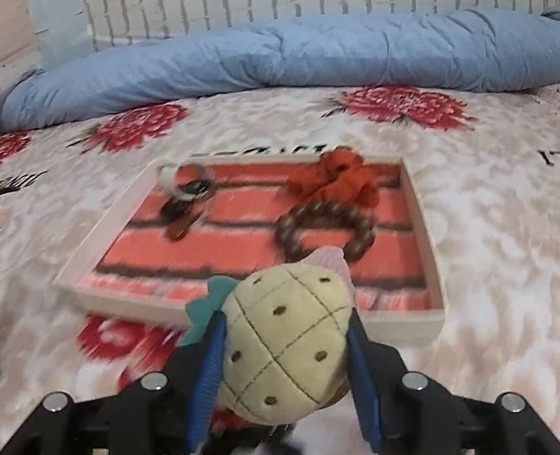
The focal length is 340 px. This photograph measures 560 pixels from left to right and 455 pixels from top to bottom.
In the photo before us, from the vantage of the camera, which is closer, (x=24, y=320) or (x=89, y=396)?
(x=89, y=396)

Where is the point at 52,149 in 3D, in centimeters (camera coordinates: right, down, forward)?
(-56.1, -19.2, 69.1)

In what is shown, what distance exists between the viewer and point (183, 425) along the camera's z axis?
0.206ft

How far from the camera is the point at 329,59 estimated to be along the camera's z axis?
701 mm

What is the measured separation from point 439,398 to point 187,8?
1.311m

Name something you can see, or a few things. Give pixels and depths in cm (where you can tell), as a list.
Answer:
- white-rimmed tray [105,233]: 34.4 cm
- brown bead bracelet [326,230]
- cream plush pineapple [287,352]: 10.0 cm
- red fabric flower [337,181]: 36.0 cm

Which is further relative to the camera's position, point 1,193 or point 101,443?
point 1,193

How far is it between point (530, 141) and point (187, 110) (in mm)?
705

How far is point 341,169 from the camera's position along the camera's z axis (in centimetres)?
36.8

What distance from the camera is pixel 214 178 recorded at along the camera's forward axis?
426 mm

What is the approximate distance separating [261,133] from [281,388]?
49.0 cm

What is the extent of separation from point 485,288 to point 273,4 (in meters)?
1.120

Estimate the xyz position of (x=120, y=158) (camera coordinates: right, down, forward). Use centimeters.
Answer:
(-28.6, -12.4, 55.7)

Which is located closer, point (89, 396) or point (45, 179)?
point (89, 396)

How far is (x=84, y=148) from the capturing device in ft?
2.078

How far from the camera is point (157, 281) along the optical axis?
0.304 meters

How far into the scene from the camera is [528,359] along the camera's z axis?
191 mm

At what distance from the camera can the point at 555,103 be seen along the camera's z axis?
57.2 centimetres
